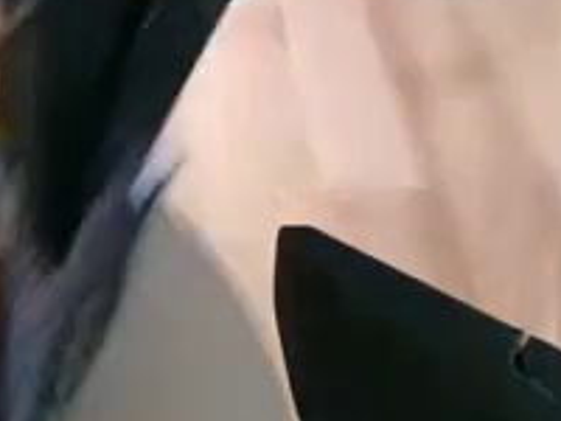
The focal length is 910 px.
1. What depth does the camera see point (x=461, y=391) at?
Approximately 74 millimeters.
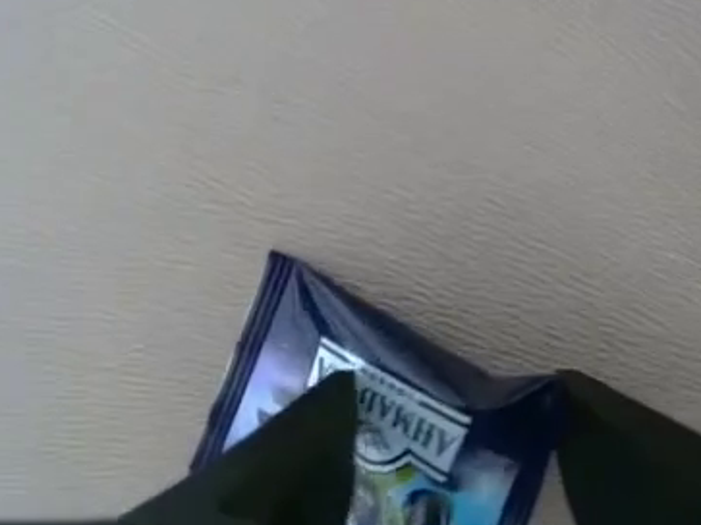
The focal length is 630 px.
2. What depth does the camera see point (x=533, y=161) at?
Approximately 107 millimeters.
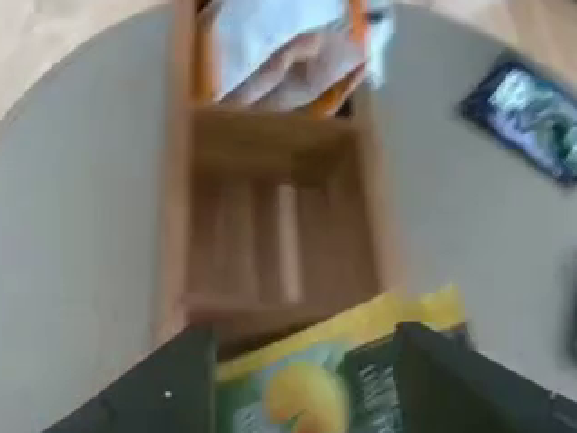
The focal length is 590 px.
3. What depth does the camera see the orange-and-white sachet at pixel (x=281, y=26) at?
Approximately 205 millimeters.
